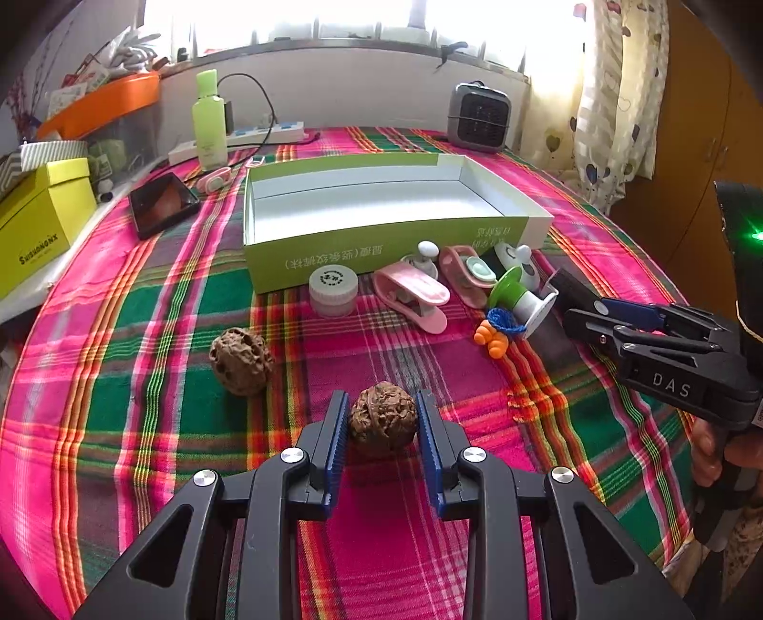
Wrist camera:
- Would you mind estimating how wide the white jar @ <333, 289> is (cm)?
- 2.6 cm
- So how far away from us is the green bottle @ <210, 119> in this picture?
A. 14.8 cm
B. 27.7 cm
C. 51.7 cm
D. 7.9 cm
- B
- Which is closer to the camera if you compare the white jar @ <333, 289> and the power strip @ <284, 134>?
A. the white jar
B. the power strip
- A
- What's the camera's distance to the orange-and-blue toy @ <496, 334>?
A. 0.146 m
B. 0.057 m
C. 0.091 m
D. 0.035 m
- A
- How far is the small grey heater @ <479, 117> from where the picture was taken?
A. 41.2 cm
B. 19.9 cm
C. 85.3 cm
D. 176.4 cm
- A
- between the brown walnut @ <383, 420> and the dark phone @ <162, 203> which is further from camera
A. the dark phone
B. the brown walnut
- A
